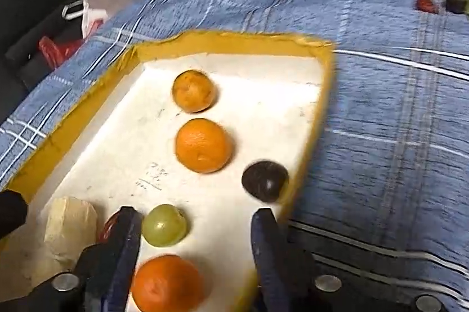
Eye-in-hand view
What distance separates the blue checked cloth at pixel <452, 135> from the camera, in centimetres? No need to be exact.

It's about 17 cm away.

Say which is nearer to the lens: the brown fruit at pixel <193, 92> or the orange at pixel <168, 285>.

The orange is closer to the camera.

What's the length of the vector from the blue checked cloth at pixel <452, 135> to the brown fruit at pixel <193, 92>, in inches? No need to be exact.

Roughly 7 in.

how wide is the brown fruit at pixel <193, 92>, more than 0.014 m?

yes

